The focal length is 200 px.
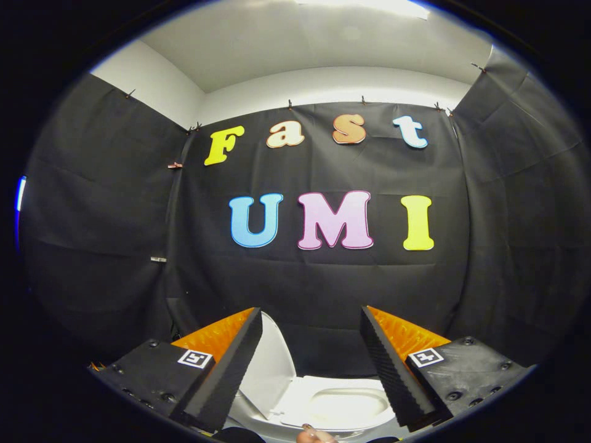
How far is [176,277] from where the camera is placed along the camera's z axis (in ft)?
3.667

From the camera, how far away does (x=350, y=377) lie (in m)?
0.755

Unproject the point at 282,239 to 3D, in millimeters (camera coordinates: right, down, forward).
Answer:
(-68, 101, 1013)

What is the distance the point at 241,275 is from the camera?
1019 millimetres

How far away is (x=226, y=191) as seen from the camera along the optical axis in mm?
1159

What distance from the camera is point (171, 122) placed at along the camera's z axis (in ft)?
3.942

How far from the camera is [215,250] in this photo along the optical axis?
1.082m

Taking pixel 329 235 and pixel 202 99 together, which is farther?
pixel 202 99

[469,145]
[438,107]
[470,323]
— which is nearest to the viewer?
[470,323]

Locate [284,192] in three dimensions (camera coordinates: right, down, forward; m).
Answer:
(-0.060, -0.182, 1.087)

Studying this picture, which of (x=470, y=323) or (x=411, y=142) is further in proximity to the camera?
(x=411, y=142)

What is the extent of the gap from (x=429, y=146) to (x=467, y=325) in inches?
49.76

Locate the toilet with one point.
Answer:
[339,406]

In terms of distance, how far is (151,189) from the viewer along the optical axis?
1061mm

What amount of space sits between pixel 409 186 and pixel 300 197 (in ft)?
1.973

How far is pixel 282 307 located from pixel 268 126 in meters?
1.309

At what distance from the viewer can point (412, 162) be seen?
0.996 meters

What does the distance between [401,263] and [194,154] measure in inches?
62.55
